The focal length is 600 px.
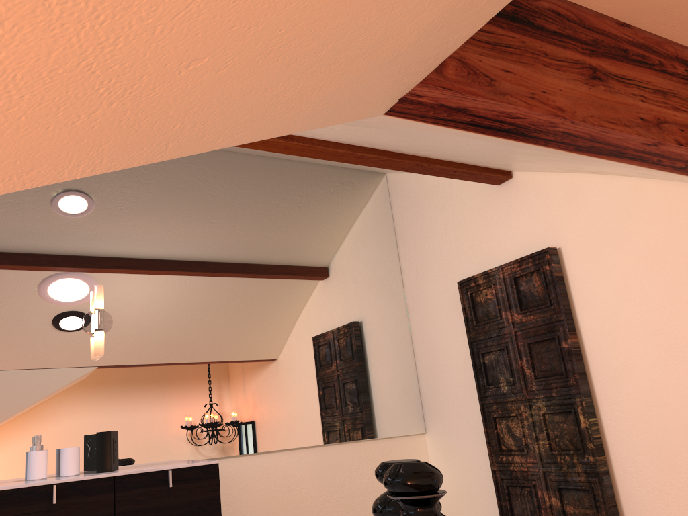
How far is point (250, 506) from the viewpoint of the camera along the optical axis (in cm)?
291

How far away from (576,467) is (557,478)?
121 millimetres

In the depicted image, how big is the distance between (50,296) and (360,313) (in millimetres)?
1639

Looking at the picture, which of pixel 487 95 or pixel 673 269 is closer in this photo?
pixel 487 95

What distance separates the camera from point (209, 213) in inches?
127

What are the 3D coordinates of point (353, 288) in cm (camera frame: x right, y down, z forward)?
(6, 4, 353)

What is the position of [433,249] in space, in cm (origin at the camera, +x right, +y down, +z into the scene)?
(52, -19, 348)

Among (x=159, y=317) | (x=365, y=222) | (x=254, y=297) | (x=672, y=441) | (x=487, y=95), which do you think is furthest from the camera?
(x=365, y=222)

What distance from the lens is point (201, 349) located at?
2.97 m

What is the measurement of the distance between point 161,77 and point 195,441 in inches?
102

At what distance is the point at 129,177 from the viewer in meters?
3.07

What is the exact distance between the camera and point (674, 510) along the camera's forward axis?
2.22 metres

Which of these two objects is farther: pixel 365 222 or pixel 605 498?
pixel 365 222

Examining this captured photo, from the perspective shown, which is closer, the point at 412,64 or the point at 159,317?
the point at 412,64

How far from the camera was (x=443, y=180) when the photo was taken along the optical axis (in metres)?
3.43

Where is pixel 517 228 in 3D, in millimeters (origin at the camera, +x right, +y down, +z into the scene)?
(848, -263, 2919)

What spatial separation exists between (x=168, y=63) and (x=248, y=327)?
2706 millimetres

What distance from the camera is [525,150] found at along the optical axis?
1.73 metres

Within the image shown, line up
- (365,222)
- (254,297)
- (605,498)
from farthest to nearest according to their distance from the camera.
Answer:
(365,222) > (254,297) > (605,498)

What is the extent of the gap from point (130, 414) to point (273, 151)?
137cm

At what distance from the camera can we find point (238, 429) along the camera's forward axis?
2959mm

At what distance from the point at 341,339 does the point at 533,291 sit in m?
1.14

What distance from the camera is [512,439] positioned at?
2820 millimetres
